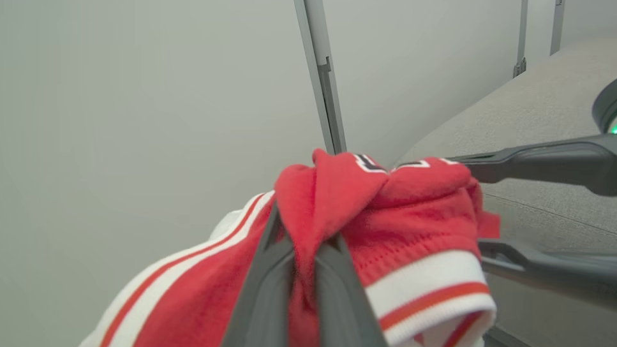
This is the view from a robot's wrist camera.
* **point-to-point distance the surface at (233, 189)–the surface at (268, 52):** 0.289 m
* **Distance (the surface at (482, 70), the surface at (559, 266)):** 1.353 m
* **distance from camera to the surface at (482, 70):** 1.231 m
* **nearest to cam (the surface at (111, 73)|the surface at (517, 111)):** the surface at (111, 73)
* **the surface at (233, 189) range from camera:** 0.656 m
